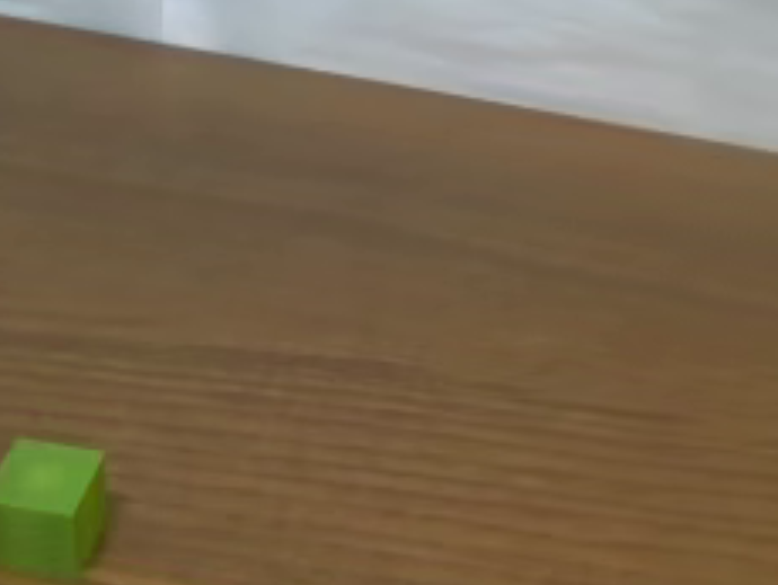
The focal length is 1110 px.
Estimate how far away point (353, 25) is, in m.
0.628
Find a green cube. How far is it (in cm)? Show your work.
Location: (49, 485)
Edge pixels: (43, 444), (43, 576)
Size in the image = 576 - 444 = 132 px
Physical size ~ 3.7 cm
Depth = focal length * physical size / size in the image = 1110 * 3.7 / 132 = 31.1 cm
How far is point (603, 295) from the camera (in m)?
0.481
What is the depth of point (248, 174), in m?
0.528
